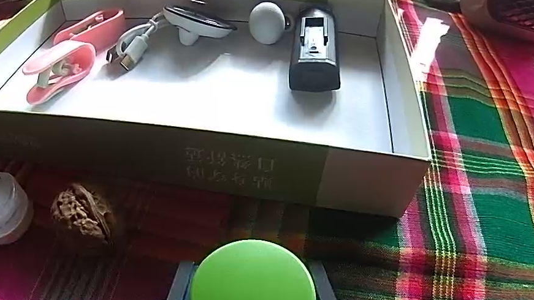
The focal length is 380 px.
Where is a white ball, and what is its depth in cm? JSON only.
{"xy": [267, 24], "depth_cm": 21.0}
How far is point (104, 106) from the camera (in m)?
0.190
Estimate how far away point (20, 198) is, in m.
0.136
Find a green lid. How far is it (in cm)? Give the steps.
Position in the image: (254, 297)
Endpoints: (189, 298), (315, 298)
Apparent size = 315 − 189 = 126 px
Physical size ≈ 3.2 cm
Distance = focal length × physical size / apparent size = 380 × 3.2 / 126 = 9.7 cm
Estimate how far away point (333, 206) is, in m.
0.146
